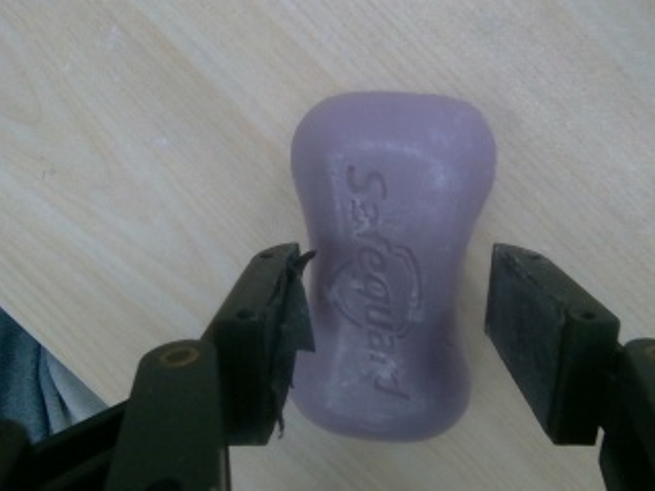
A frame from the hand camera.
how far is it the point at x=553, y=86 to the purple soap bar seen at x=389, y=277
(Unit: centimeters)
Estimated: 7.1 cm.
Judging from the image, how far is the wooden table seen at x=639, y=123 from the point at x=580, y=199 in centimeters?
Just about 2.5 cm.
Estimate depth: the purple soap bar seen at x=389, y=277. (Unit: centimeters)
I'd say 10.3 cm.
Guess how far the wooden table seen at x=639, y=123 is from the lens. (Unit: centimeters)
Around 11.5 cm.
